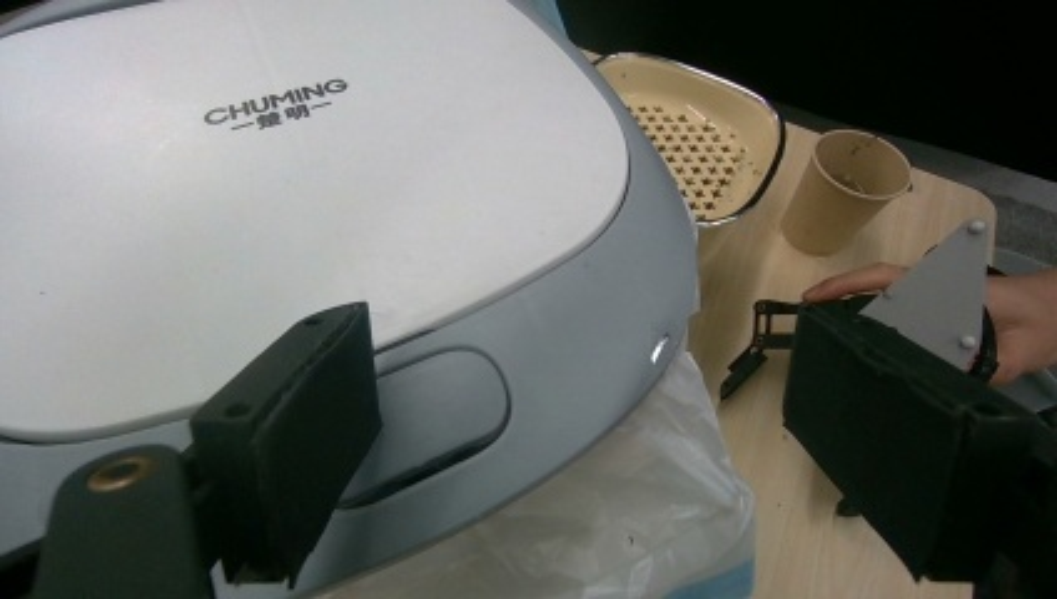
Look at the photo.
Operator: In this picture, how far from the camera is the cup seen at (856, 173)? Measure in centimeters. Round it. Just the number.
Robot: 44
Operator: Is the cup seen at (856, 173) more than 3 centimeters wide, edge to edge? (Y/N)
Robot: Y
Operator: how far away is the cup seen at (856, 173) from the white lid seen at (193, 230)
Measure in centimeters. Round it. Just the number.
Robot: 48
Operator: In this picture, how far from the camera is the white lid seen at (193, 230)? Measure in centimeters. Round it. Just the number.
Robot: 12
